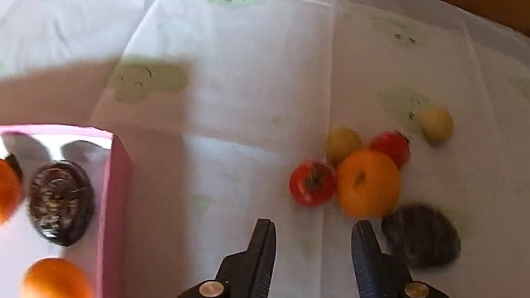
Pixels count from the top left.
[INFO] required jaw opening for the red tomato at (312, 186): 2.6 cm.
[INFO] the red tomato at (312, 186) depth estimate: 17.3 cm.
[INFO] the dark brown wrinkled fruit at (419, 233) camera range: 16.9 cm.
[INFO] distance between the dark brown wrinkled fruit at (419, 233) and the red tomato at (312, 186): 6.7 cm.
